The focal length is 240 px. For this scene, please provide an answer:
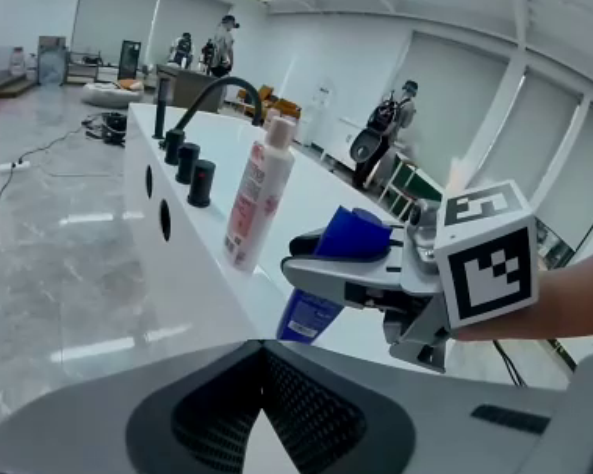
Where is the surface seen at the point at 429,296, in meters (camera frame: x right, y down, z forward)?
(0.090, 0.040, 0.152)

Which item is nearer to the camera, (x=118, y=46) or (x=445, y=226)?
(x=445, y=226)

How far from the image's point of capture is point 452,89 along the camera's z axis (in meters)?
2.753

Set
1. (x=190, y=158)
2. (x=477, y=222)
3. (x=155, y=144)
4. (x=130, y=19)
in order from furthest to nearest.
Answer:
(x=130, y=19) > (x=155, y=144) > (x=190, y=158) > (x=477, y=222)

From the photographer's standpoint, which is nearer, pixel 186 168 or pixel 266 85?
pixel 186 168

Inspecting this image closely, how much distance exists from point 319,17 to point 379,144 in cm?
323.8

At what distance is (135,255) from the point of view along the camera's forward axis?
0.917m

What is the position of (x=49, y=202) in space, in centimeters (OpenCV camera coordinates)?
(-134.3, -17.2, 86.6)

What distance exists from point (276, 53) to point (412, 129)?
3.585 meters

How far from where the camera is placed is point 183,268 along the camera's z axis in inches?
17.72

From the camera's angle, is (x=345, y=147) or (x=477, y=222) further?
(x=345, y=147)

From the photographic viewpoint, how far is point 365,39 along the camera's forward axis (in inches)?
130.07

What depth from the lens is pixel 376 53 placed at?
3260 millimetres

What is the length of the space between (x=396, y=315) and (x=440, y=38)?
14.436 ft

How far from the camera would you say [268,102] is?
14.931 ft

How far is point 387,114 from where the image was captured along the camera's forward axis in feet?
9.604

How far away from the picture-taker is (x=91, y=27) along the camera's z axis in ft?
8.229

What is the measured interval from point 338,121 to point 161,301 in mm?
3674

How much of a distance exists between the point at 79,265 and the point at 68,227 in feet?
0.913

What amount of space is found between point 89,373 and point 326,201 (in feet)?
3.076

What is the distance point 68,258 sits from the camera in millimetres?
728

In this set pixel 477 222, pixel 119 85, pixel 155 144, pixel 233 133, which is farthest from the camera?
pixel 119 85

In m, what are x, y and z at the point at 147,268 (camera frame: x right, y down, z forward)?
(-0.538, 0.123, 0.755)
